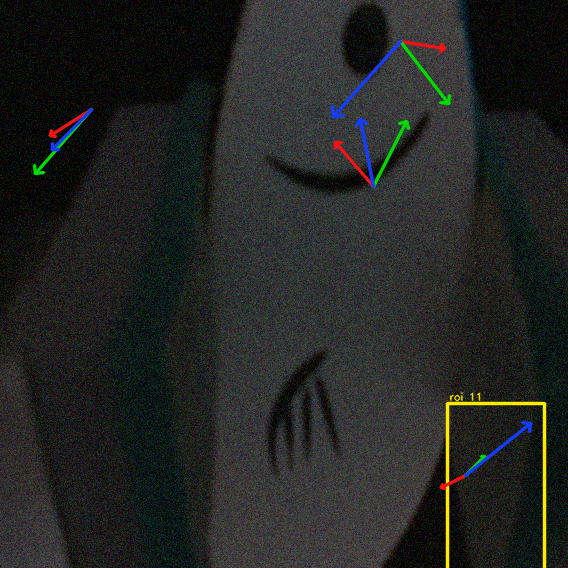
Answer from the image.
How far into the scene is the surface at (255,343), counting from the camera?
about 7.2 cm
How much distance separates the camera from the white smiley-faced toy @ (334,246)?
about 6.9 cm
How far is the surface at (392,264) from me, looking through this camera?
about 7.0 cm
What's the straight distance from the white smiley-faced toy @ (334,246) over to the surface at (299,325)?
about 0.9 cm
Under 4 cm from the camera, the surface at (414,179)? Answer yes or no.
no
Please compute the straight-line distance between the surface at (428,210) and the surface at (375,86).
about 1.4 cm
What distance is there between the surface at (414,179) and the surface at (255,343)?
about 2.6 cm
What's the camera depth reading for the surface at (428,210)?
about 6.9 cm
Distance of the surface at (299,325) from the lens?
about 7.2 cm
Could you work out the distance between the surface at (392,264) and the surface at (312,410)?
about 1.9 cm
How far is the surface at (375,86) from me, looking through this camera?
about 6.4 cm
